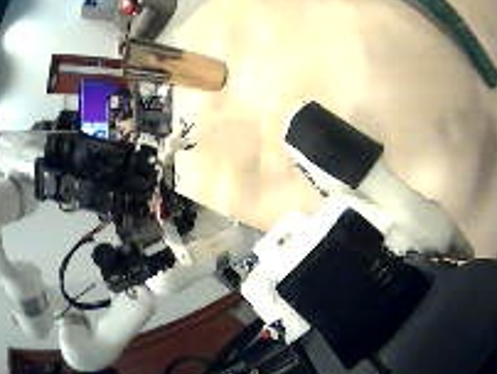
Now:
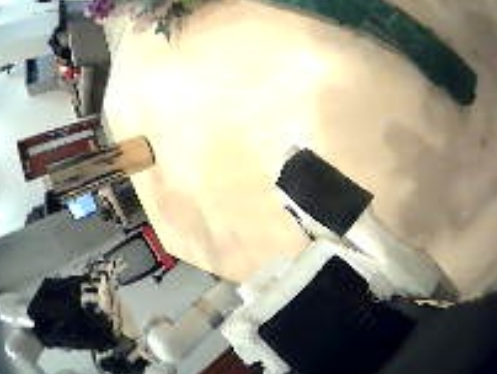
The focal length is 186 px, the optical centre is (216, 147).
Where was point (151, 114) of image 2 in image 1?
[245, 41]
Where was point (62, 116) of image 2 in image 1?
[104, 48]
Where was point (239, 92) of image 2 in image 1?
[354, 37]
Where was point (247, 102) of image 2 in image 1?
[359, 45]
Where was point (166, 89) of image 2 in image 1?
[276, 22]
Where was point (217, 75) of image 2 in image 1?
[339, 21]
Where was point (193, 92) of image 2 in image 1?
[308, 28]
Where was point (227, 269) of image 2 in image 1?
[257, 209]
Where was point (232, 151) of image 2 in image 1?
[330, 80]
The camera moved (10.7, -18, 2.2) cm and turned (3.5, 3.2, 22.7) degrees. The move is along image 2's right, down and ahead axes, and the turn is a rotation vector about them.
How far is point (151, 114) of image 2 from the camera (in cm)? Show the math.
In image 1: (245, 41)
Lens distortion: too large to triangulate
Depth ≈ 45.9 cm
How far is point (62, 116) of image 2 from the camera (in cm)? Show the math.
In image 1: (104, 48)
Lens distortion: too large to triangulate
Depth ≈ 349.8 cm
